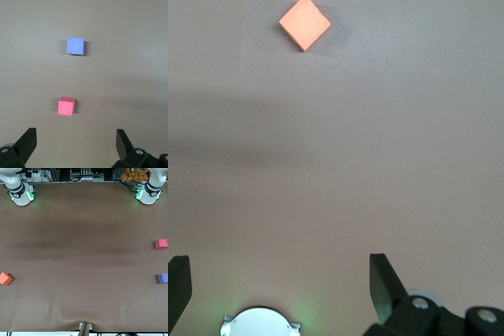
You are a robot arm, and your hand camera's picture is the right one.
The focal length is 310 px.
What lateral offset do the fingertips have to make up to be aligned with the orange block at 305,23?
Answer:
Compared with the fingertips, the orange block at 305,23 sits off to the side by 0.9 in right.
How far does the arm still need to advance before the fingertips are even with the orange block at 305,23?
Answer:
For the fingertips to be even with the orange block at 305,23, the arm must advance 14.4 in.
